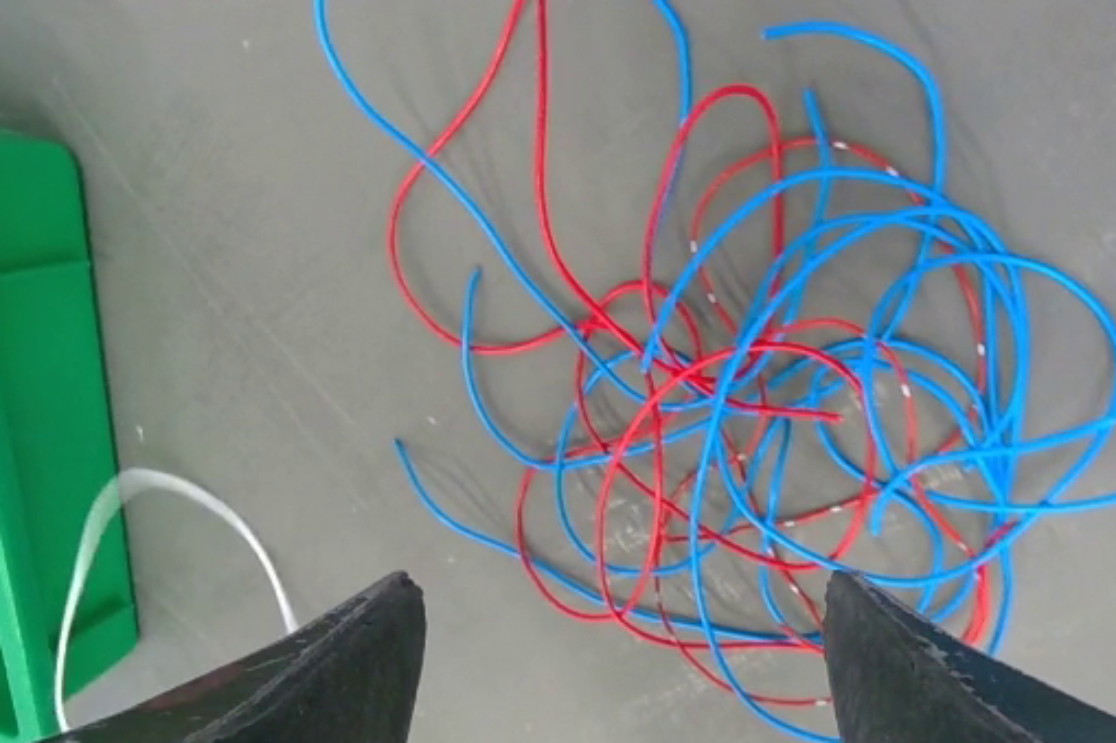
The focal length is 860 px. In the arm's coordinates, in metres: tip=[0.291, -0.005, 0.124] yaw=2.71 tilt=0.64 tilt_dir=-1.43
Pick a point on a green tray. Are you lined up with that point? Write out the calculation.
Green tray: at (27, 437)
Going straight down, the gripper lands at: (770, 422)
Offset right in the image ≈ -0.254 m
Offset up in the image ≈ -0.023 m
Image right, in the arm's axes = (cos(yaw), sin(yaw)) = (cos(2.71), sin(2.71)) = (-0.908, 0.418)
Image up, in the arm's axes = (-sin(yaw), cos(yaw)) = (-0.418, -0.908)
Move = offset right * image right + offset up * image up = -0.254 * (-0.908, 0.418) + (-0.023) * (-0.418, -0.908) = (0.240, -0.085) m
Goal = tip + move = (0.291, -0.005) + (0.240, -0.085) = (0.531, -0.090) m
Length of the move = sqrt(0.240^2 + (-0.085)^2) = 0.255 m
Lined up (within 0.02 m)? 0.255 >= 0.02, so no
